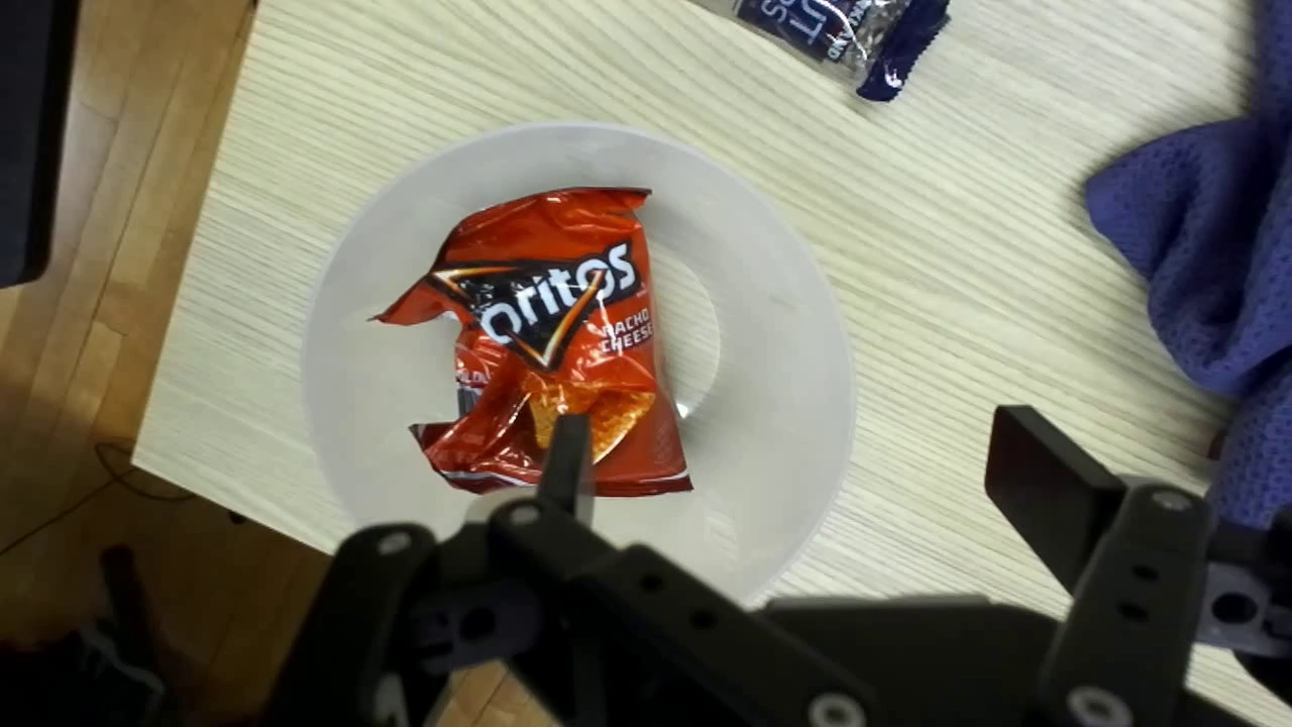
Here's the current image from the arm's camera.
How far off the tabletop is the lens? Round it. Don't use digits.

Thirty-three centimetres

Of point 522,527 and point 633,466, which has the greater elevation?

Point 522,527

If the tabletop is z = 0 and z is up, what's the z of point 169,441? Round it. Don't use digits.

Zero centimetres

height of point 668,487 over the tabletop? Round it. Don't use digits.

Three centimetres

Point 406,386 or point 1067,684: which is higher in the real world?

Point 1067,684

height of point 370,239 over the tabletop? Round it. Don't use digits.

Eight centimetres

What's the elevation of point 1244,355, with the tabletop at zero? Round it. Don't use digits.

Five centimetres

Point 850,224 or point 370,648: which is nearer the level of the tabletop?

Point 850,224

